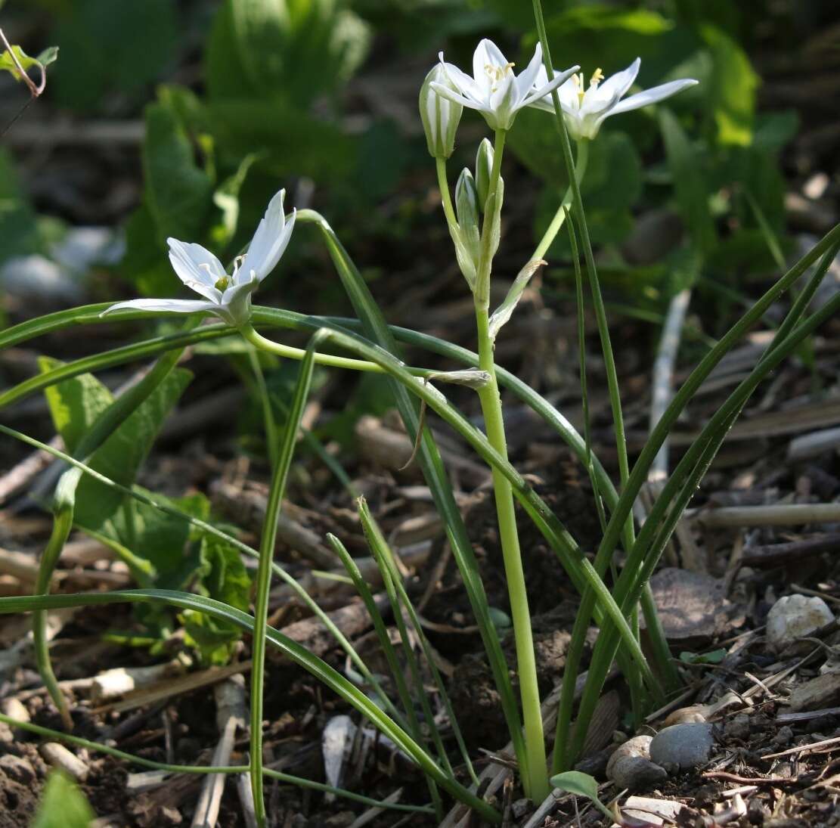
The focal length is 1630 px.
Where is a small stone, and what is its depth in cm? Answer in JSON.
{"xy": [683, 745], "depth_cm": 38.1}
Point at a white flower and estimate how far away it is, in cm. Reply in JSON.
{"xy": [215, 275], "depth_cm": 36.8}
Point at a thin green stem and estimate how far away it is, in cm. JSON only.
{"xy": [505, 502], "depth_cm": 37.6}
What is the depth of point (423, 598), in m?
0.49
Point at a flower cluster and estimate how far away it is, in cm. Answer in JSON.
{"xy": [529, 92], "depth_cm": 36.0}
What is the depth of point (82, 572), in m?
0.55
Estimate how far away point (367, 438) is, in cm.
59.4
